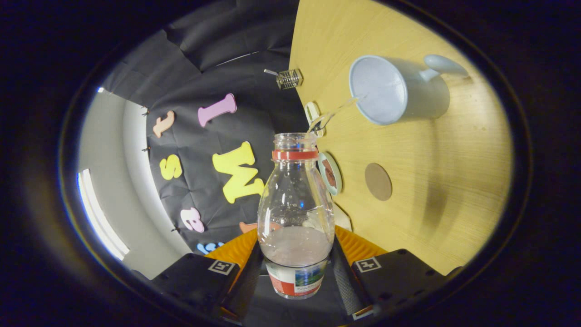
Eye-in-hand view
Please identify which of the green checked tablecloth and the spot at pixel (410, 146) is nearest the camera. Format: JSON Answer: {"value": null}
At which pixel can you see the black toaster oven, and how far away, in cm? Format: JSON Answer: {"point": null, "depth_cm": null}
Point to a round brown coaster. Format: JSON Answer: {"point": [378, 181]}
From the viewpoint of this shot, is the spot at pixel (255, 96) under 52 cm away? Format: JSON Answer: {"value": false}
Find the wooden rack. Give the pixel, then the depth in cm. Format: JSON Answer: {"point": null, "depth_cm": null}
